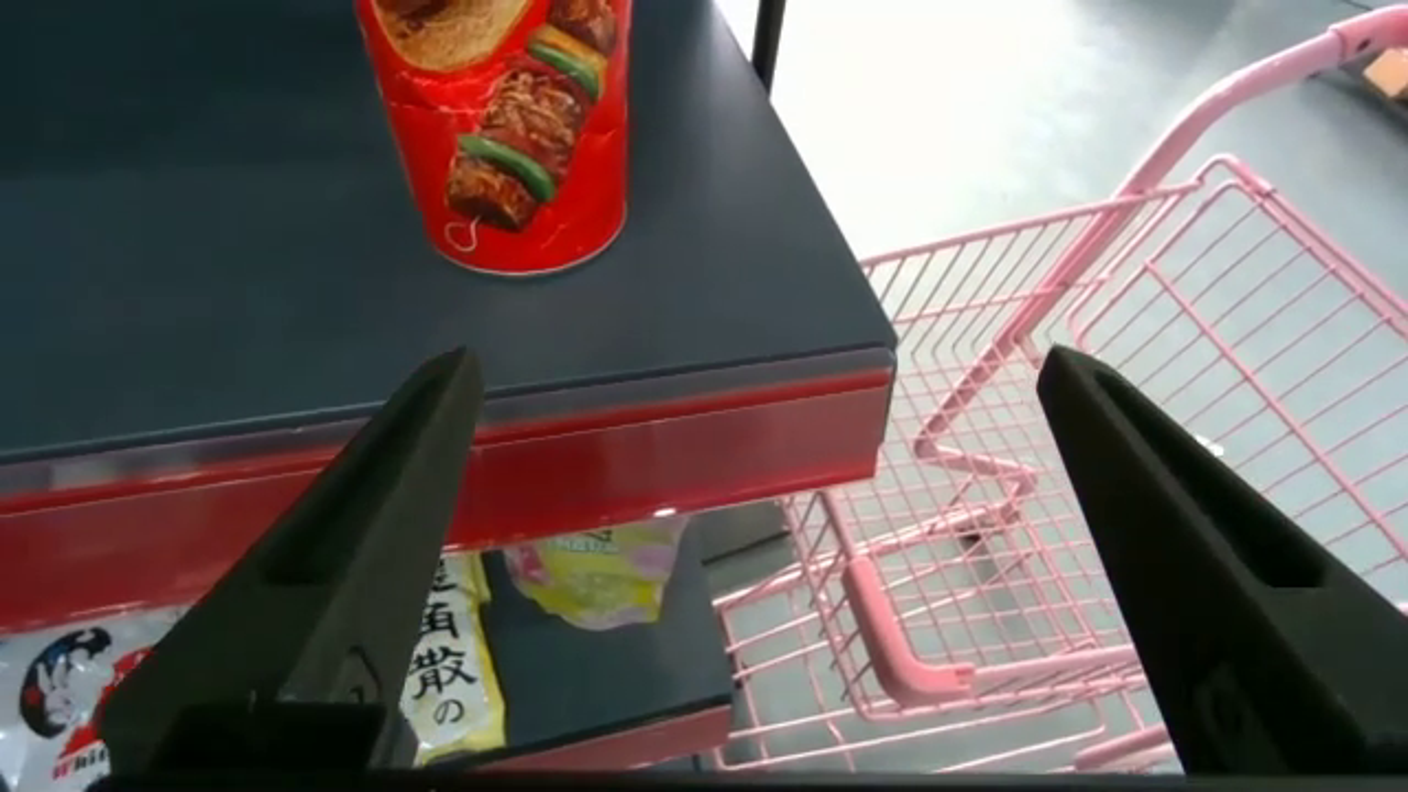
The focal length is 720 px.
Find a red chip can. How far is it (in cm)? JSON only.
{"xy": [500, 69], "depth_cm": 18.1}
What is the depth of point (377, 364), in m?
0.203
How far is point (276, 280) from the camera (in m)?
0.219
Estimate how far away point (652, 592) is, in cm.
54.5
